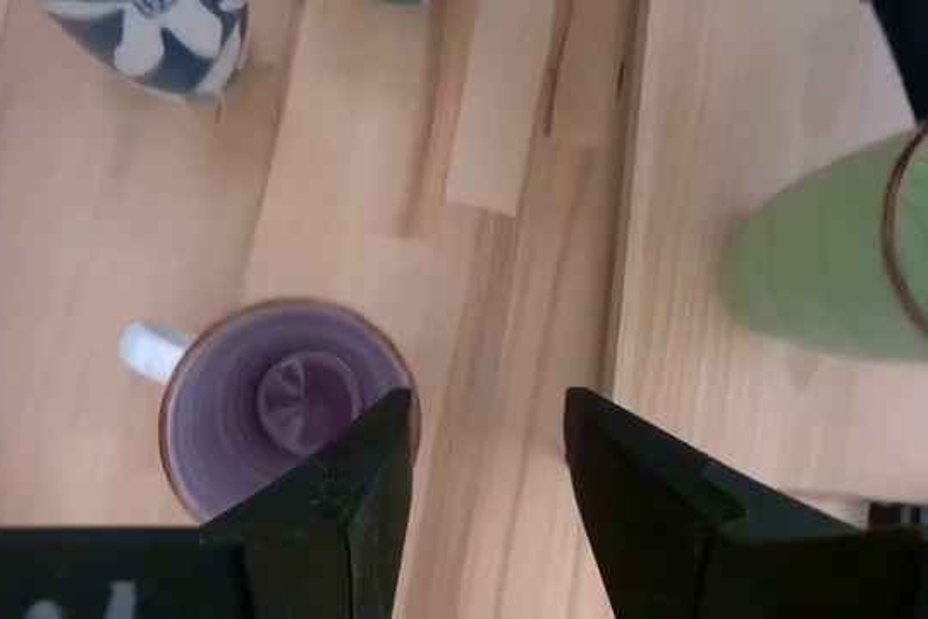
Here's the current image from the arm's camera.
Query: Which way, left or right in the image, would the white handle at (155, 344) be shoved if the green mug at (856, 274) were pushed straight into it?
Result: left
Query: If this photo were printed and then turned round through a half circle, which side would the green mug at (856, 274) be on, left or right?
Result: left
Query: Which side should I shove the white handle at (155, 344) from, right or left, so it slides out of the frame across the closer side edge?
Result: right
